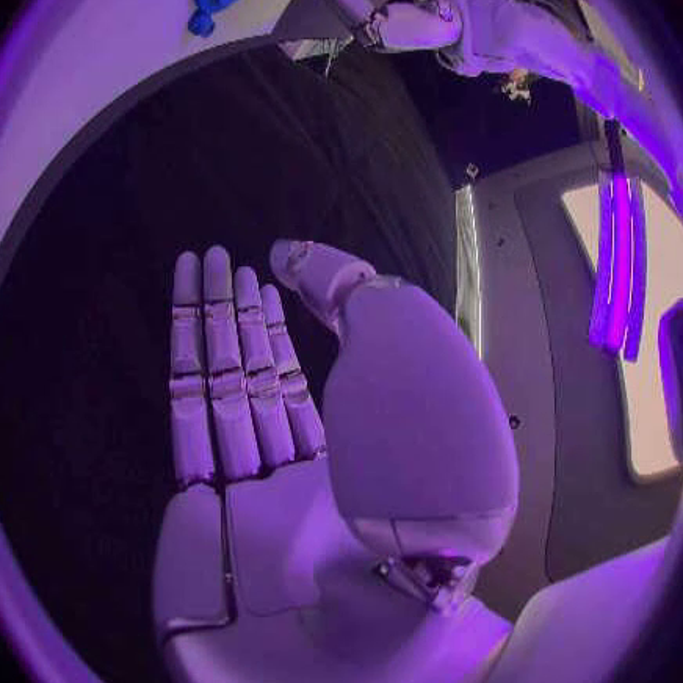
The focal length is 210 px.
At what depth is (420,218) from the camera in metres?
1.378

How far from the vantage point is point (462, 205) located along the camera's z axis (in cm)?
213.2

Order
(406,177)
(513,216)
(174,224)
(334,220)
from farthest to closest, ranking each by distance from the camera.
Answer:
(513,216)
(406,177)
(334,220)
(174,224)

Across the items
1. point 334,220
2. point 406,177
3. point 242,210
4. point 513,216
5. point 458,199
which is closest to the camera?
point 242,210

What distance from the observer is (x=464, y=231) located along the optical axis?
2.049 m

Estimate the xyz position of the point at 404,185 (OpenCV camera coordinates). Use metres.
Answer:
(0.437, -0.841, 1.237)

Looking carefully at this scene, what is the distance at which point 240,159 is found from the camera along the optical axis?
484 mm

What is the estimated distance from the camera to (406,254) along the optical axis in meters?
1.172

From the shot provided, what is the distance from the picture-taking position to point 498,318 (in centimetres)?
152.8

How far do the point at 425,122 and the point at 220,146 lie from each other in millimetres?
2505

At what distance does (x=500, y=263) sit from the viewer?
5.438 feet

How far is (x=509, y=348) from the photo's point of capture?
54.77 inches

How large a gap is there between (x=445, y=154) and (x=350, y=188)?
7.274 feet

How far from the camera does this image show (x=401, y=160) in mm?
1252

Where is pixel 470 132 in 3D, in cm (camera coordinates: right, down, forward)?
(161.5, -203.6, 180.4)

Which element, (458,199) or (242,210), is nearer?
(242,210)

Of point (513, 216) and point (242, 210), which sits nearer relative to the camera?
point (242, 210)

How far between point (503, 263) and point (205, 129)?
2.310 metres

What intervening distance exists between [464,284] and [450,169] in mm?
1356

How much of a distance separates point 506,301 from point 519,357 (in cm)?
43.9

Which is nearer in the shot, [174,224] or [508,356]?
[174,224]

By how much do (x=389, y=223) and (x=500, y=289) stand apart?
4.332 feet

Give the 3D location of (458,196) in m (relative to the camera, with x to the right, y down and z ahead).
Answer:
(1.495, -1.457, 2.191)
